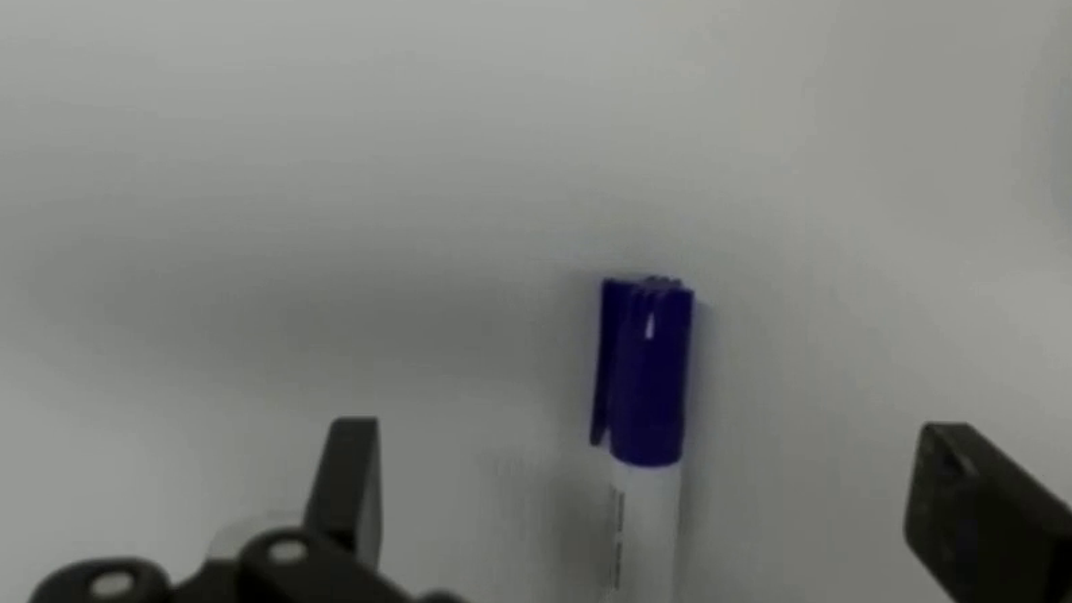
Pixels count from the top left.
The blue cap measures 2 centimeters across.
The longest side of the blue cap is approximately 4 centimeters.
